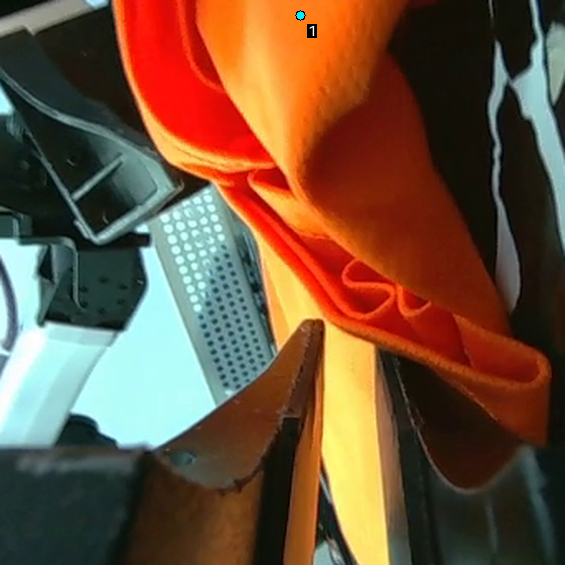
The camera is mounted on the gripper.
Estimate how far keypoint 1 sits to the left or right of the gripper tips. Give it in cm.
Left 0.5 cm.

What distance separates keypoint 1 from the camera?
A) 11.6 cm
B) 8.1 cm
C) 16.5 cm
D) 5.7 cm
B

